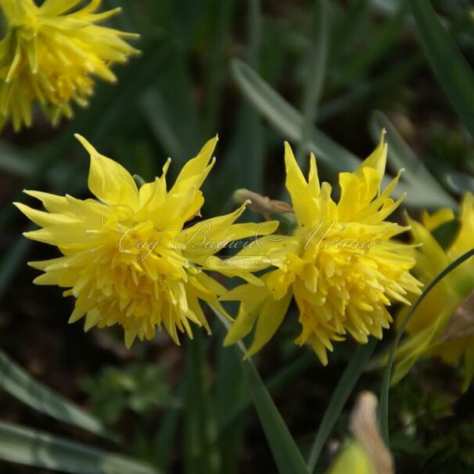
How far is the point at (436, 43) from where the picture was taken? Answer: 27.2 cm
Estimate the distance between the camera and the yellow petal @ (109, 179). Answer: 23.0 cm
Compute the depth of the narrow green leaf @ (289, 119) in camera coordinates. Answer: 32.1 cm
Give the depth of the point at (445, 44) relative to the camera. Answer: 27.2 cm
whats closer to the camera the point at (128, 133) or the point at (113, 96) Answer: the point at (113, 96)
